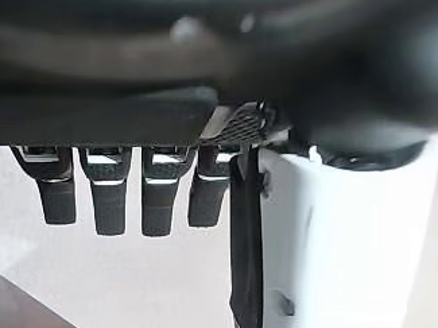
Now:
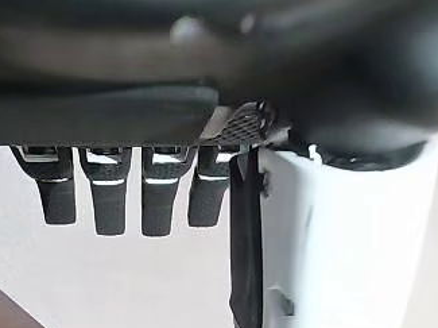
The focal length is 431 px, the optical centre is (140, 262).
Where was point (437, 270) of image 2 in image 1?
out of view
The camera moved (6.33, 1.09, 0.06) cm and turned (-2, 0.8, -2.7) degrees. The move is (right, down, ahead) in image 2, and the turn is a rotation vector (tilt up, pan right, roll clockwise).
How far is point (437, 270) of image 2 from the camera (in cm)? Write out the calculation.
Same point in image 1: out of view, so can't triangulate
Estimated depth ≈ 112.5 cm
